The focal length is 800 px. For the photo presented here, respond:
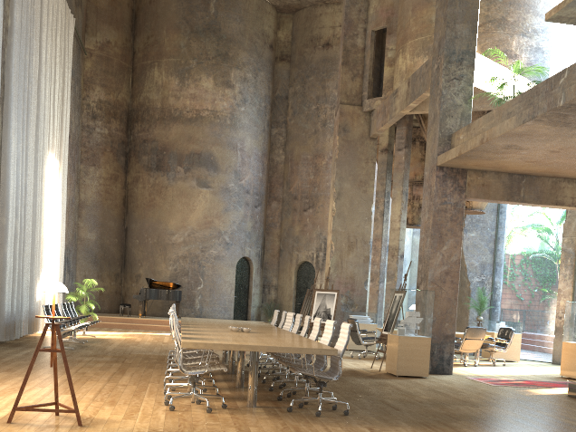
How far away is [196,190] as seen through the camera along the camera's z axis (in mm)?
27741

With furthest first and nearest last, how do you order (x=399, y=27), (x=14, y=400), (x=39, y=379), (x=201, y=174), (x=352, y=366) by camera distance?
(x=201, y=174) > (x=399, y=27) > (x=352, y=366) > (x=39, y=379) > (x=14, y=400)

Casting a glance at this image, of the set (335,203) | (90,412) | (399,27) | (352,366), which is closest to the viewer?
(90,412)

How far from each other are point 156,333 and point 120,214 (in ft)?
23.5

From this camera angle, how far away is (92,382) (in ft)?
33.9

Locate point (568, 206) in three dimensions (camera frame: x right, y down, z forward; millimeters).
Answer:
(5354, -185, 15226)

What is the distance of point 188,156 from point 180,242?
9.50ft

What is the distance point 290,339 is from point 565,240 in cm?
1236

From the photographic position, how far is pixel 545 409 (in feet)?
33.1

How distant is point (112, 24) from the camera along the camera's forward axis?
94.2 ft

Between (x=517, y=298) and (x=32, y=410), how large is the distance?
32.6m

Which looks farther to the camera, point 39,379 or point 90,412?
point 39,379

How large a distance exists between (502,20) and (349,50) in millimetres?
5015

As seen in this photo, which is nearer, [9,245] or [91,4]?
[9,245]

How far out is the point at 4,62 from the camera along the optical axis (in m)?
16.0

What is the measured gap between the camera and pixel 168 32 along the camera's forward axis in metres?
28.4

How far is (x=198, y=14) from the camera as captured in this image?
1115 inches

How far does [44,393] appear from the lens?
9.06 m

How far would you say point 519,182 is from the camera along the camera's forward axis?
1512cm

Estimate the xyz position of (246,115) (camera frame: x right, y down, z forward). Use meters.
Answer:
(-1.40, -3.40, 28.69)

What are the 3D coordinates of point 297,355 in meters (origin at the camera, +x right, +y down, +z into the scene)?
(0.13, 1.98, 11.28)

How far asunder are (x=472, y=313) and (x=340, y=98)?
6.80 m

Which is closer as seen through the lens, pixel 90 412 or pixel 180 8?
pixel 90 412
